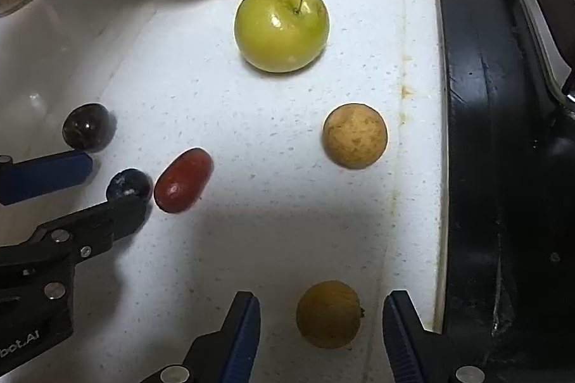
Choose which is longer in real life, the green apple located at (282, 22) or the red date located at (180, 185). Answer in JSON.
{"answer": "green apple"}

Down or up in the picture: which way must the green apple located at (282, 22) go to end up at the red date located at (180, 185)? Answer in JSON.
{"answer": "down"}

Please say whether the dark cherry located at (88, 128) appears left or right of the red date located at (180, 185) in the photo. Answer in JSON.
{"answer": "left"}

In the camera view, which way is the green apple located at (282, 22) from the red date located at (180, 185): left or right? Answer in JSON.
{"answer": "right"}

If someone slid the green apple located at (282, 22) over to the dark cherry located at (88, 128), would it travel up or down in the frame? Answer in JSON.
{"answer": "down"}

